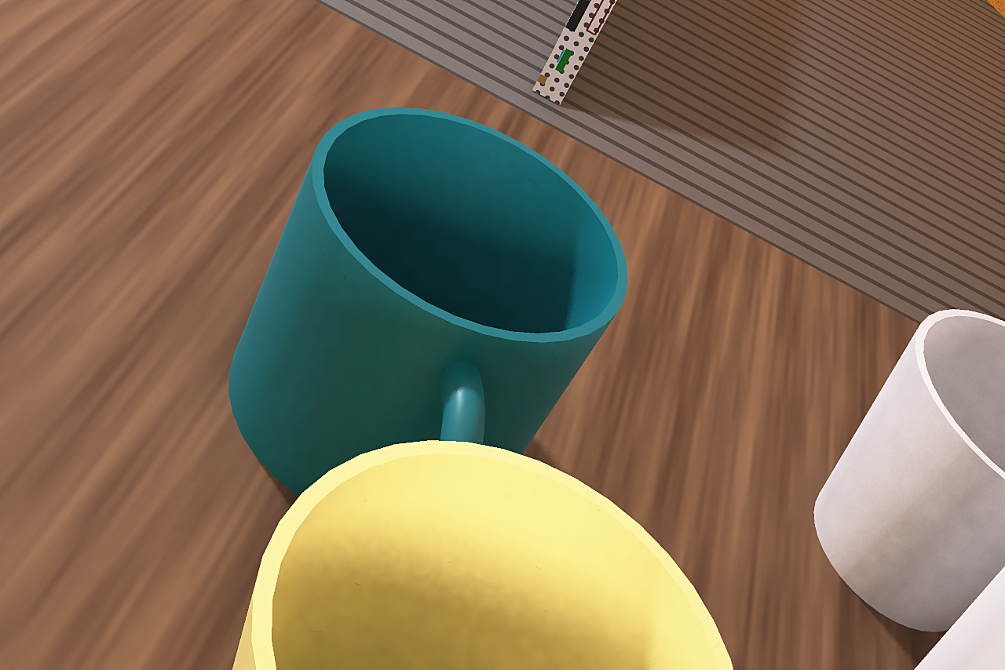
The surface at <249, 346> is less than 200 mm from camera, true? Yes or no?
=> No.
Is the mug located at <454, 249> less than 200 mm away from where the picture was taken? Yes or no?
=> No.
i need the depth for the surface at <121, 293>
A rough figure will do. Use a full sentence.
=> The estimated depth of the surface at <121, 293> from the camera is 356 mm.
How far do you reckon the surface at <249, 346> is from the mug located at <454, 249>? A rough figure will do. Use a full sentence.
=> A straight line from the surface at <249, 346> to the mug located at <454, 249> would be 76 mm long.
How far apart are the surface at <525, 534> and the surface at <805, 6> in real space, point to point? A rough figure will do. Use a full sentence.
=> A string stretched from the surface at <525, 534> to the surface at <805, 6> would measure 3192 mm.
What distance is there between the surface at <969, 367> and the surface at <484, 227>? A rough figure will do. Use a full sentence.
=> The real-world distance between the surface at <969, 367> and the surface at <484, 227> is approximately 178 mm.
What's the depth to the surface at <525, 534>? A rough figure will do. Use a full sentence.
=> The scene depth at the surface at <525, 534> is 233 mm.
